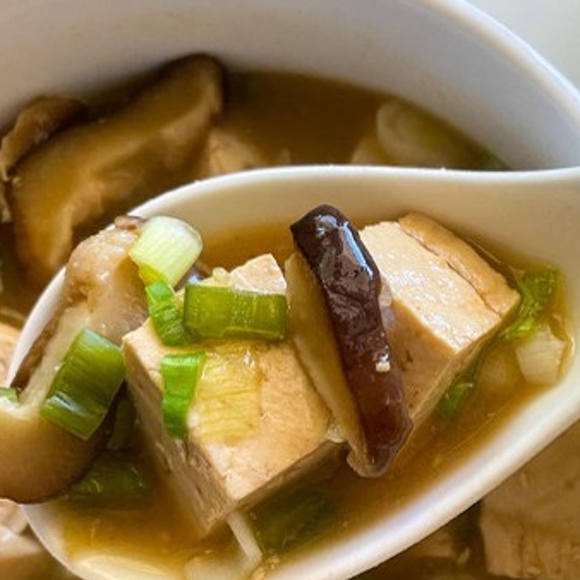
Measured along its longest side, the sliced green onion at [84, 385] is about 1 cm.
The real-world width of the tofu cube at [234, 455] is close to 2 cm.
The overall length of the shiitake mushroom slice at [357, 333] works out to 3 cm.
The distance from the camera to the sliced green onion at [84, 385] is 22 cm.
